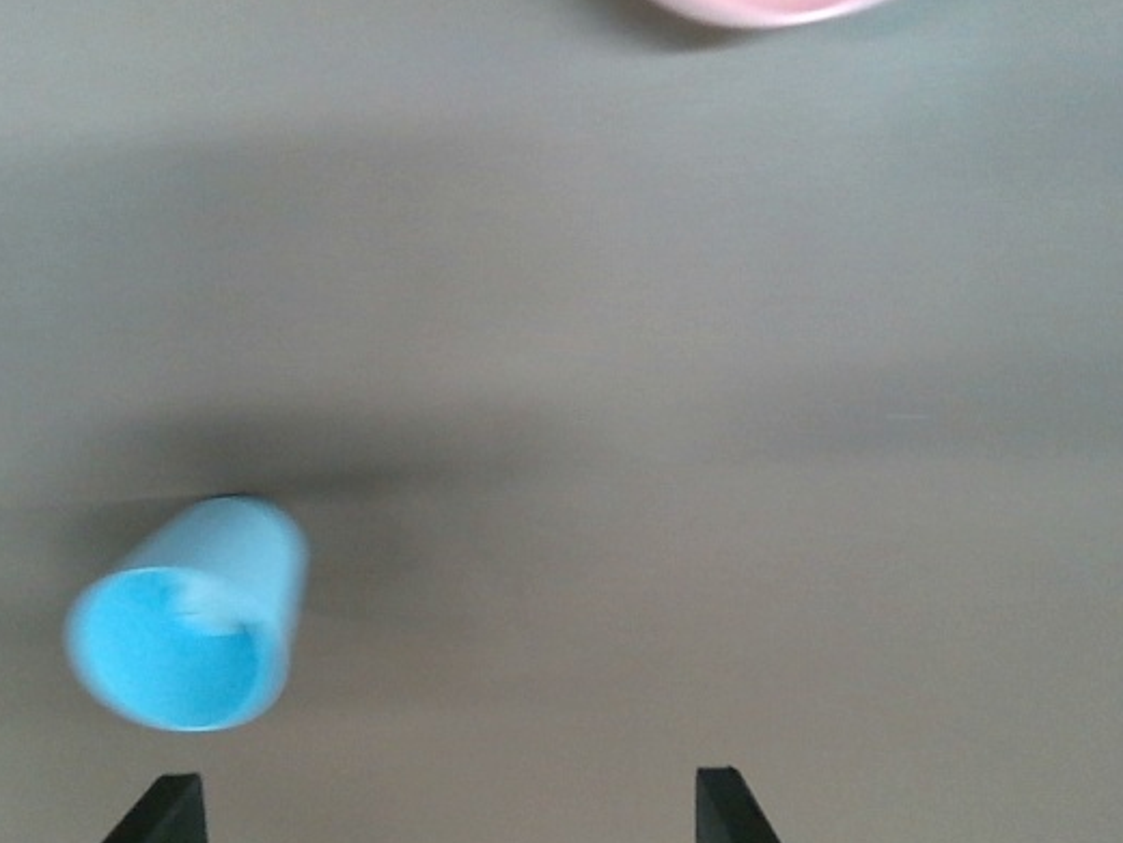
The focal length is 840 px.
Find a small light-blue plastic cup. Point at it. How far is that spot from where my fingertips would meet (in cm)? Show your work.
Where the fingertips would meet: pixel (454, 781), depth ≈ 16.4 cm
Small light-blue plastic cup: pixel (182, 637), depth ≈ 34.9 cm
Ahead = object depth - fingertip depth = 34.9 - 16.4 = 18.5 cm
Right of the fingertips ≈ -12.7 cm
Down from the fingertips ≈ 0.7 cm
Straight-line distance = sqrt(ahead^2 + right^2 + down^2) = sqrt(18.5^2 + (-12.7)^2 + 0.7^2) = 22.5 cm
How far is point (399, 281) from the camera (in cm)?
33.4
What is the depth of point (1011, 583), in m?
0.390
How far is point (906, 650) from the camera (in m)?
0.407
